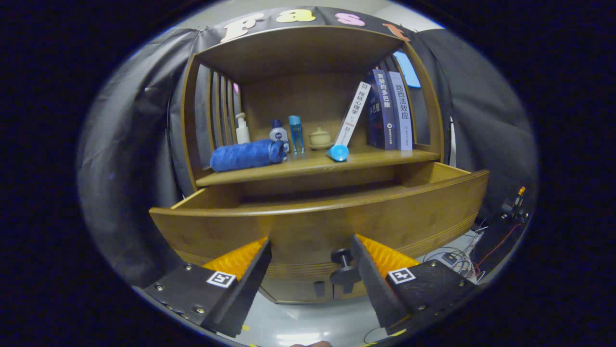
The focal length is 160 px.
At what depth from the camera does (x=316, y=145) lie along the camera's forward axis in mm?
495

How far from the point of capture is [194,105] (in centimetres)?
23.5

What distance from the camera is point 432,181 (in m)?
0.275

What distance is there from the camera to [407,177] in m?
0.379

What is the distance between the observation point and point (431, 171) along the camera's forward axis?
27.4cm

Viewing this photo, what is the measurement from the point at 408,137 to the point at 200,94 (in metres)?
0.865

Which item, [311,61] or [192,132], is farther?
[311,61]

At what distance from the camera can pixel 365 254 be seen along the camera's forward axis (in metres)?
0.104

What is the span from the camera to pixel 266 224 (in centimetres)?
13.6

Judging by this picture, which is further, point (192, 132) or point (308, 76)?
point (308, 76)

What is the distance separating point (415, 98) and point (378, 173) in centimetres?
59.3

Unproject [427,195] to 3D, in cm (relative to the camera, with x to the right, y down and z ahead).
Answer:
(12.1, 1.8, 13.2)

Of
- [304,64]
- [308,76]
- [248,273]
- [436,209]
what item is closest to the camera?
[248,273]

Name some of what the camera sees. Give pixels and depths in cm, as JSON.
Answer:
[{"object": "leaning white book", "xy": [353, 113], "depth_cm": 39.1}, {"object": "counter", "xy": [318, 166], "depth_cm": 26.8}, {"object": "pale lavender book", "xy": [401, 113], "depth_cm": 30.7}, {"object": "square black-and-white marker", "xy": [221, 277], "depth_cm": 6.1}, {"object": "brown wooden drawer", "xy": [318, 224], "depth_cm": 13.7}, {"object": "dark blue book", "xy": [382, 111], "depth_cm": 33.9}]

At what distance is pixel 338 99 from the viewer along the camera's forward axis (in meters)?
0.534

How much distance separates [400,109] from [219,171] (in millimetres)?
466

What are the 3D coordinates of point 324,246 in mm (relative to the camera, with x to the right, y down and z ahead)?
(12, 75, 144)

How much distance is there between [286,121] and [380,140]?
0.352 metres
